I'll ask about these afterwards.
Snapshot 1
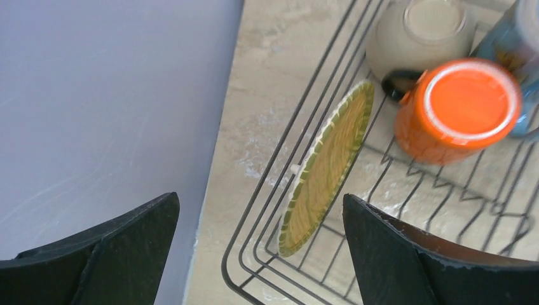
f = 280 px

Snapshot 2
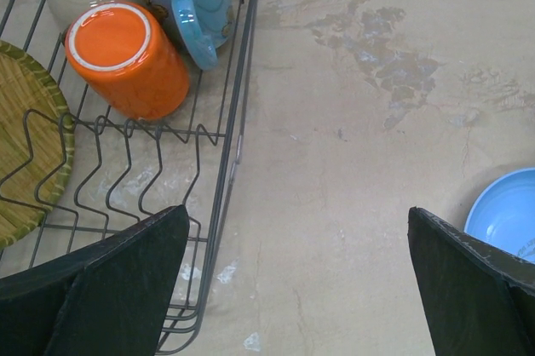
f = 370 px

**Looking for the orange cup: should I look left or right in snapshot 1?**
right

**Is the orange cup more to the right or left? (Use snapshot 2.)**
left

